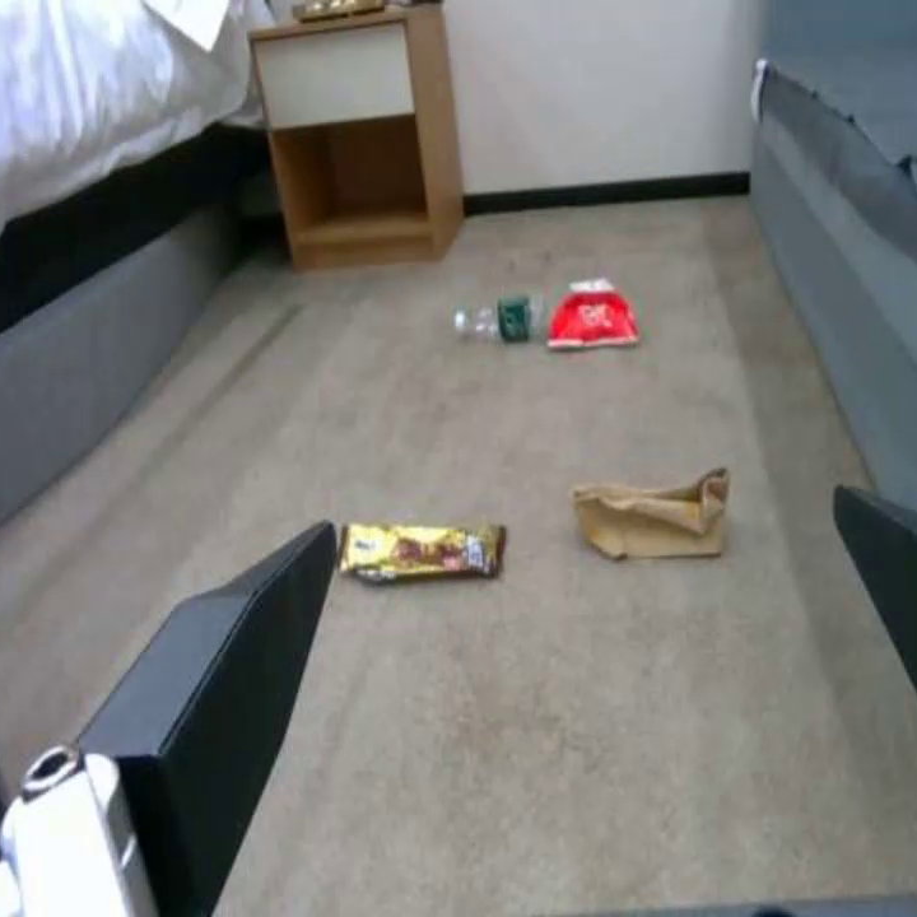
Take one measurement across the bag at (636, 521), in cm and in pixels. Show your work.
True size ≈ 16.8 cm
Edges: (580, 529), (724, 511)
Size in the image = sqrt((724 - 580)^2 + (529 - 511)^2) = 145 px
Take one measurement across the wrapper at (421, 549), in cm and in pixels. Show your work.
True size ≈ 6.1 cm
Edges: (421, 579), (422, 527)
Size in the image = sqrt((422 - 421)^2 + (579 - 527)^2) = 52 px
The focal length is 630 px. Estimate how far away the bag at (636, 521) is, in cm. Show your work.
Depth = focal length * true size / size in the image = 630 * 16.8 / 145 = 73.0 cm
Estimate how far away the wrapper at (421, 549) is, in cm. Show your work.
Depth = focal length * true size / size in the image = 630 * 6.1 / 52 = 73.9 cm
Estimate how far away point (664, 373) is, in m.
1.060
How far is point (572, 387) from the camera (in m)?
1.063
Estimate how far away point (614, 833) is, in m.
0.510
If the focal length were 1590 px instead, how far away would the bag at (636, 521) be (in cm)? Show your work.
Depth = focal length * true size / size in the image = 1590 * 16.8 / 145 = 184.2 cm
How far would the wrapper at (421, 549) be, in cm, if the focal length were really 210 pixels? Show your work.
Depth = focal length * true size / size in the image = 210 * 6.1 / 52 = 24.6 cm
